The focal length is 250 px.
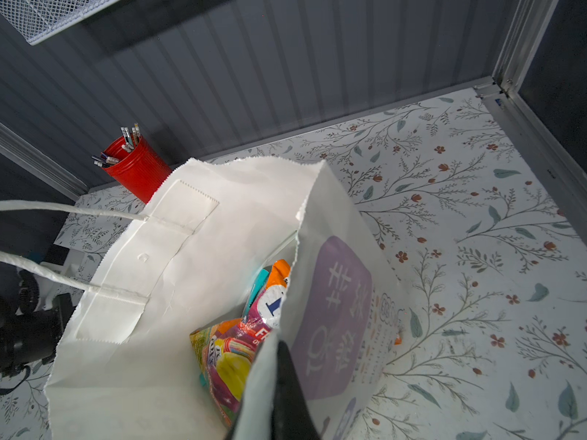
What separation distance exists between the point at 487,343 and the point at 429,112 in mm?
400

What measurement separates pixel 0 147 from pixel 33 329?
0.648m

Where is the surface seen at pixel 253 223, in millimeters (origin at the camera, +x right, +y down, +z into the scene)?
(-43, 4, 252)

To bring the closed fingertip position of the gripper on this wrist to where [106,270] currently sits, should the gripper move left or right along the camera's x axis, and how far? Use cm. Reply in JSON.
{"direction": "left", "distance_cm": 14.4}

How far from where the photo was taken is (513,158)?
0.424 m

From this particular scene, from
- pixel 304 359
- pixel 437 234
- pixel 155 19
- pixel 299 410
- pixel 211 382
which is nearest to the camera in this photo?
pixel 299 410

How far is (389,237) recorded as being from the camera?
0.414 meters

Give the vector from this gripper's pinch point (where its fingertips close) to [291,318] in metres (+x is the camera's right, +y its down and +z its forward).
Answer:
(0.008, -0.011, 0.006)

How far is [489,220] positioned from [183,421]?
45.5cm

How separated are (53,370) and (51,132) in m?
0.731

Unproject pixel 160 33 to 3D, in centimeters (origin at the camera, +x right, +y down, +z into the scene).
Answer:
(-25.9, -33.8, 45.0)

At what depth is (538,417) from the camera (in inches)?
11.00

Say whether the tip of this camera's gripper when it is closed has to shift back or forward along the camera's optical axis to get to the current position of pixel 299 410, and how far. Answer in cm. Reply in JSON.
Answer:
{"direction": "back", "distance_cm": 3.2}

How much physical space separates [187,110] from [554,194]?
703 mm

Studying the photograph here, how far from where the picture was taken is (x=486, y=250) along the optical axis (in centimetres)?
36.8

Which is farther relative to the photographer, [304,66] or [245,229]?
[304,66]

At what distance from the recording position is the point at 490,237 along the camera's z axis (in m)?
0.376

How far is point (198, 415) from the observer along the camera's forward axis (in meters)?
0.238

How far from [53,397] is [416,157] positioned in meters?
0.555

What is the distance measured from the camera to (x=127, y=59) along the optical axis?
48.3cm

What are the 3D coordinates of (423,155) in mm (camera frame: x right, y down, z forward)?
(237, -112, 474)

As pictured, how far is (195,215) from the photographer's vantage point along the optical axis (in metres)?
0.215

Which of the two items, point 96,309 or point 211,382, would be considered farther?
point 211,382

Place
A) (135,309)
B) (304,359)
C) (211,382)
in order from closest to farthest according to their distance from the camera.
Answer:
(304,359), (135,309), (211,382)

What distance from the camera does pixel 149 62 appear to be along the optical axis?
19.32 inches

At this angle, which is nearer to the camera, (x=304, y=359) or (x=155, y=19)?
(x=304, y=359)

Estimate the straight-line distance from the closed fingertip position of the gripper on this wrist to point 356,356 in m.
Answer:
0.095
